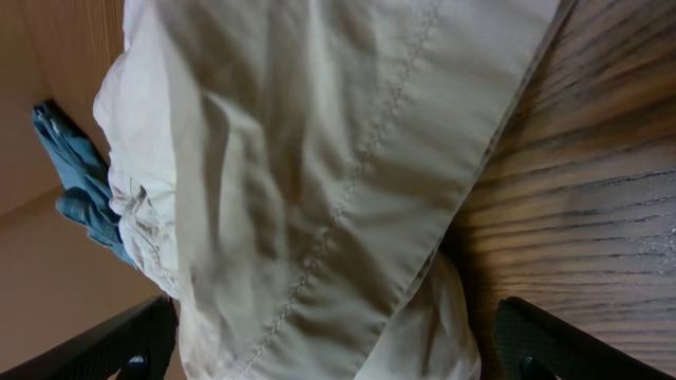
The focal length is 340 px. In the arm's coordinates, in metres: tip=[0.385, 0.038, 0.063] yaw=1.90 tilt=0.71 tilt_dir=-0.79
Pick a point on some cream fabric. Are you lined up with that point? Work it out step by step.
Cream fabric: at (336, 99)
Going straight down, the gripper lands at: (400, 236)
Error right in the picture ≈ -0.034 m
Error up in the picture ≈ 0.036 m
Picture right, in the arm's axes = (cos(yaw), sin(yaw)) = (cos(1.90), sin(1.90)) = (-0.323, 0.946)
Picture up, in the arm's axes = (-sin(yaw), cos(yaw)) = (-0.946, -0.323)
Move = error right * picture right + error up * picture up = -0.034 * (-0.323, 0.946) + 0.036 * (-0.946, -0.323) = (-0.023, -0.044) m
Target = tip + move = (0.385, 0.038) + (-0.023, -0.044) = (0.362, -0.006) m
Distance to move = sqrt((-0.023)^2 + (-0.044)^2) = 0.050 m
Lined up (within 0.02 m)? 0.050 >= 0.02, so no
